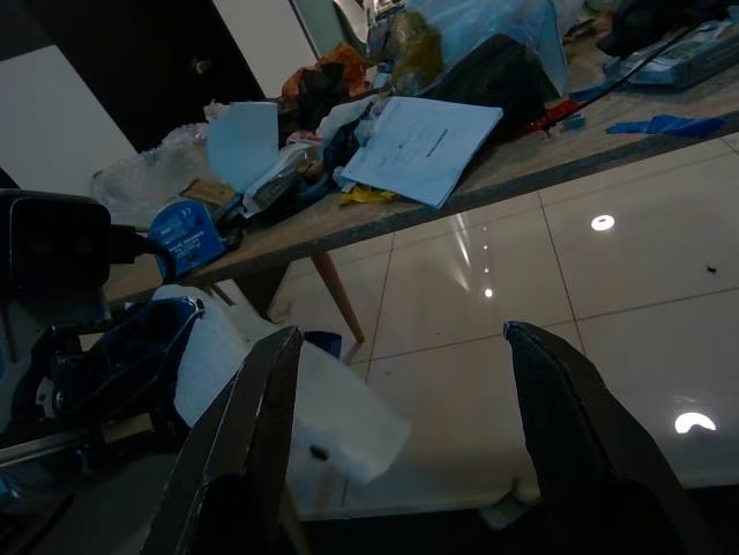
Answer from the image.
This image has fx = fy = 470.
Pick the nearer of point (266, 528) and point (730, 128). Point (266, 528).
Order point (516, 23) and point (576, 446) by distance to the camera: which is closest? Point (576, 446).
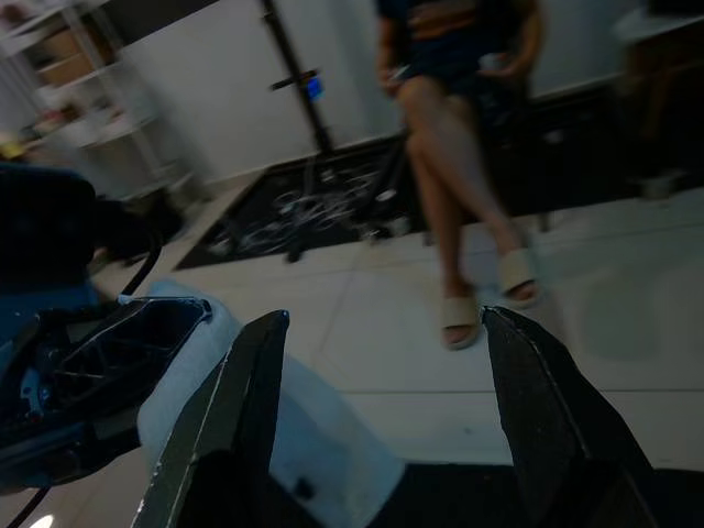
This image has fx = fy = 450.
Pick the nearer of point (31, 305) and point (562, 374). Point (562, 374).
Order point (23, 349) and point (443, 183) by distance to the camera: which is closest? Point (23, 349).
